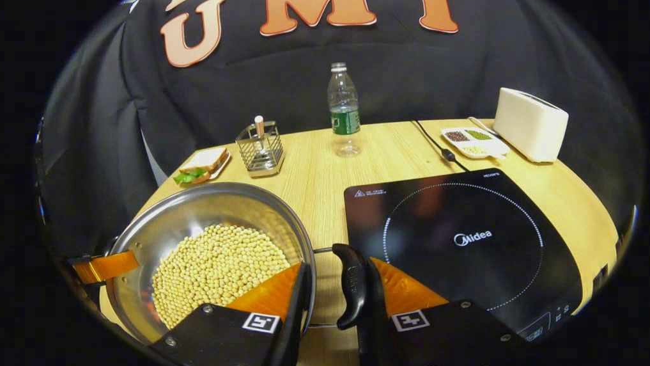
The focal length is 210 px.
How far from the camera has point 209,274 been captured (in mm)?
190

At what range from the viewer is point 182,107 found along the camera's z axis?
0.644 metres

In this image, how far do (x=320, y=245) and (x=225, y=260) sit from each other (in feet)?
0.433

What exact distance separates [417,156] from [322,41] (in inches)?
19.89

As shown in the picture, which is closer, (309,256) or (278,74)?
(309,256)

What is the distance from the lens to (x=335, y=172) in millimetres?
424

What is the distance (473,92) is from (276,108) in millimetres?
808

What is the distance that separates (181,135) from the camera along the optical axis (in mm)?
750

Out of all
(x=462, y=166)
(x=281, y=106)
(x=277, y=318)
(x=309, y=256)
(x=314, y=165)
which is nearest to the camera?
(x=277, y=318)

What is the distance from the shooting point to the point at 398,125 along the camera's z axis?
59.7 centimetres

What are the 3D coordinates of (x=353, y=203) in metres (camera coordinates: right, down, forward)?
(0.037, 0.030, 0.257)

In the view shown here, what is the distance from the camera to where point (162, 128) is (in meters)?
0.662

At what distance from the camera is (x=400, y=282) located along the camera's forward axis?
0.099m

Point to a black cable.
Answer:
(434, 144)

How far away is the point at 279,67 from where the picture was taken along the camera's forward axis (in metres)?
0.563

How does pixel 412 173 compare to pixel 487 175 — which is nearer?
pixel 487 175

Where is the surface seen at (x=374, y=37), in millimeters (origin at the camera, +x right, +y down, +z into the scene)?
(156, -539, 489)

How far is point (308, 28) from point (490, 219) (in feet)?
2.362
